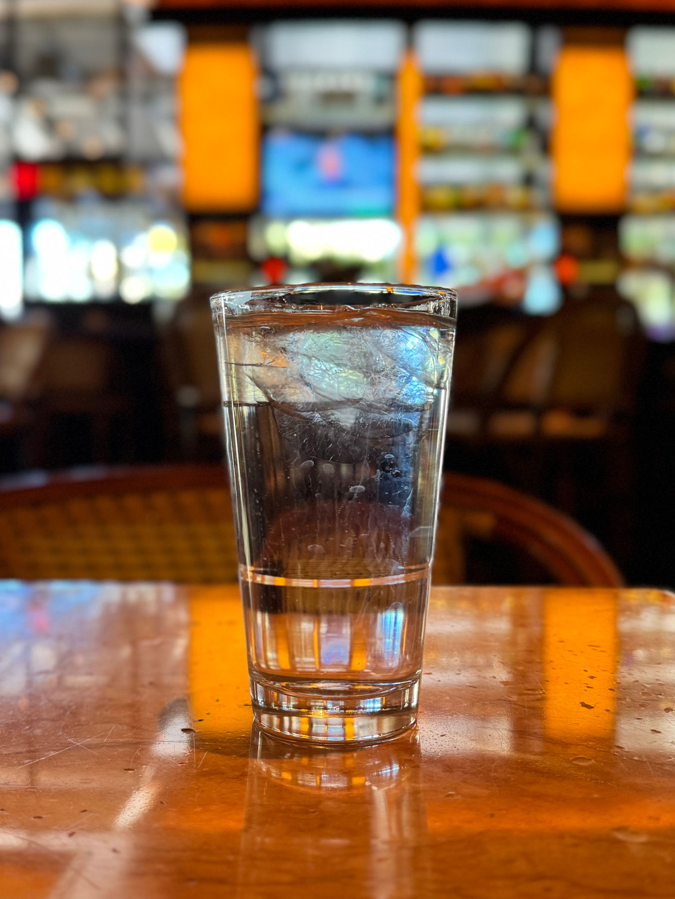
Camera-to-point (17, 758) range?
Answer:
It's 501 mm away.
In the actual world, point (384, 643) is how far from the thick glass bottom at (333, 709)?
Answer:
About 29 mm, straight-line.
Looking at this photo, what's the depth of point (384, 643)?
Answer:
Close to 520 mm.
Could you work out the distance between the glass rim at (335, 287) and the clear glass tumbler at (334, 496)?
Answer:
They're about 72 mm apart.
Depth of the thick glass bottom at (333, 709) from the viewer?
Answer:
It's about 517 mm away.
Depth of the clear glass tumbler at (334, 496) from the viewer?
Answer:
Approximately 513 mm.
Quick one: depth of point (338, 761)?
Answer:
It's about 497 mm away.
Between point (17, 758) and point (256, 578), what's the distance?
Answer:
Looks like 103 mm.
